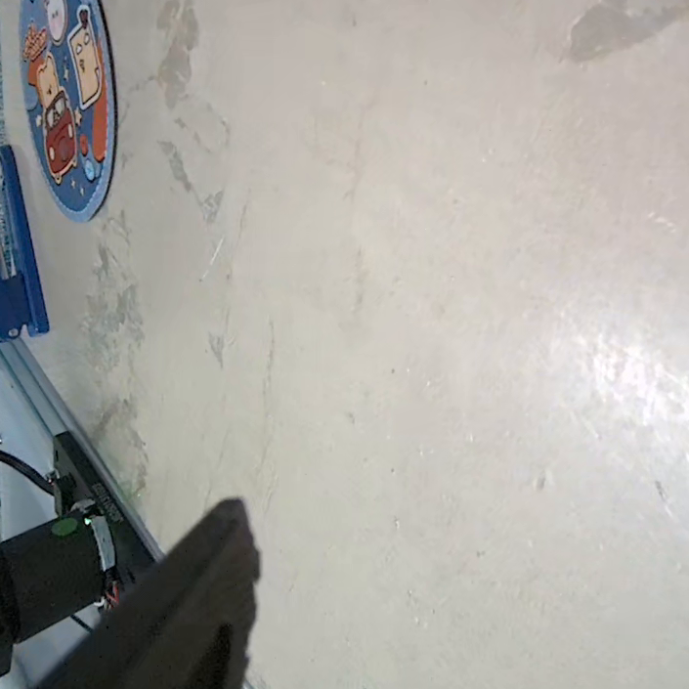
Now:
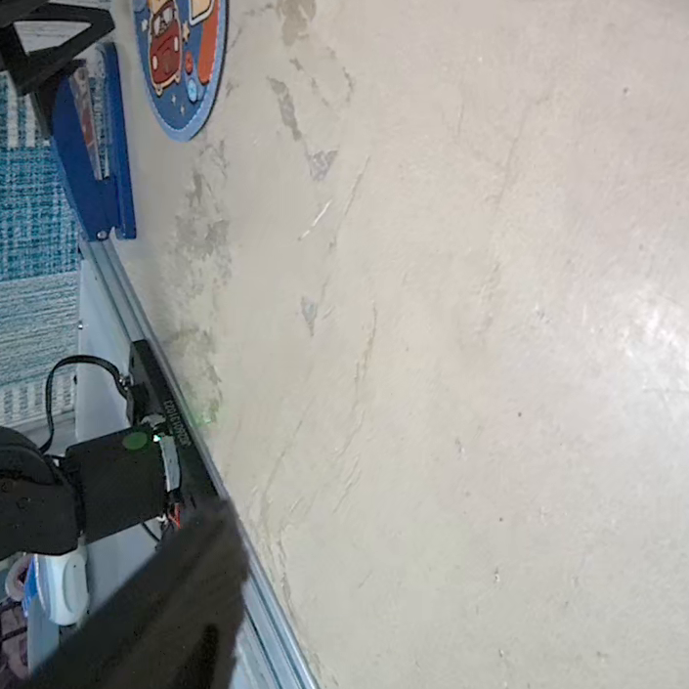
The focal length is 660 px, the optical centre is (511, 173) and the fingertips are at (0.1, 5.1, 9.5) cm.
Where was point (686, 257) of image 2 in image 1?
[484, 198]
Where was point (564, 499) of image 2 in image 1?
[435, 430]
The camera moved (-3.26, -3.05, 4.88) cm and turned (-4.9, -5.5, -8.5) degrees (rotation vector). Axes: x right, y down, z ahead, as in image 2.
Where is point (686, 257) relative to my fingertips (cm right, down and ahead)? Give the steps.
In image 1: (484, 198)
Lens distortion: small
Corrected for the turn = (484, 198) rotated by (4.9, 5.5, 8.5) degrees = (548, 142)
Shift in x = 548 - 686 = -138 px
Pixels from centre = 548 - 511 = 37 px
Depth = (focal length * move right - pixels from centre * move ahead) / shift = (660 * (-3.26) - 37 * 4.88) / (-138) = (-2151.6 - 180.56) / (-138) = -2332.16 / (-138) = 16.9 cm
Right of the camera ≈ 4.5 cm
Down from the camera ≈ 2.0 cm
Offset = (right, down, depth) - fingertips = (4.5, 2.0, 16.9) - (0.1, 5.1, 9.5) = (4.4, -3.1, 7.4) cm
If I closed now, would that point be between the fingertips? no
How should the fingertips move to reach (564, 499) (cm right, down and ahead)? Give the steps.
In image 1: (435, 430)
Lens distortion: small
Corrected for the turn = (435, 430) rotated by (4.9, 5.5, 8.5) degrees = (468, 356)
Shift in y = 356 - 499 = -143 px
Pixels from centre = 356 - 173 = 183 px
Depth = (focal length * move down - pixels from centre * move ahead) / shift = (660 * (-3.05) - 183 * 4.88) / (-143) = (-2013 - 893.04) / (-143) = -2906.04 / (-143) = 20.3 cm
Right of the camera ≈ 1.6 cm
Down from the camera ≈ 9.4 cm
Offset = (right, down, depth) - fingertips = (1.6, 9.4, 20.3) - (0.1, 5.1, 9.5) = (1.5, 4.3, 10.8) cm
If I closed now, would that point be between the fingertips? no
